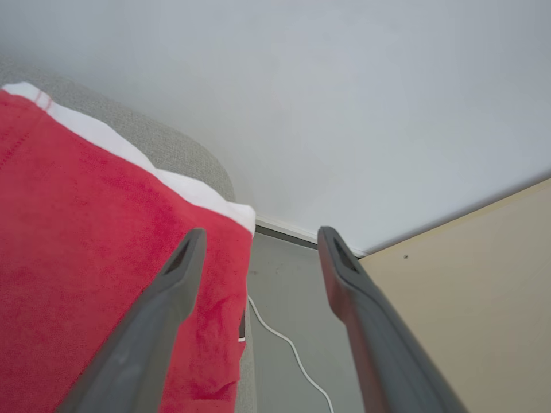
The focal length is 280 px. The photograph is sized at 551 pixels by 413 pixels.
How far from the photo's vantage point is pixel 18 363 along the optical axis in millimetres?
119

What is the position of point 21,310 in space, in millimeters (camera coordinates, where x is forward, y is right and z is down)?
(126, -119, 49)

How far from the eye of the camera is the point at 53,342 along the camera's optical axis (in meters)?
0.13

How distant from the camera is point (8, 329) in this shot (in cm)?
12.0

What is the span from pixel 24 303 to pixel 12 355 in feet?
0.07

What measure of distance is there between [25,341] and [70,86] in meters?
0.21

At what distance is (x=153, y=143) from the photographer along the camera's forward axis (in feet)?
0.90

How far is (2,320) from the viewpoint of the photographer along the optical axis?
119mm

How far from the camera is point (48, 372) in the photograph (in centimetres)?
12.7

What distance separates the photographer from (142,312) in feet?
0.23

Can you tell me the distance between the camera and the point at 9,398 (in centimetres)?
11.4

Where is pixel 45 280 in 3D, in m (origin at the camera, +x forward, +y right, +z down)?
(0.137, -0.116, 0.038)

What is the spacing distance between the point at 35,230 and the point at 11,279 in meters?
0.03
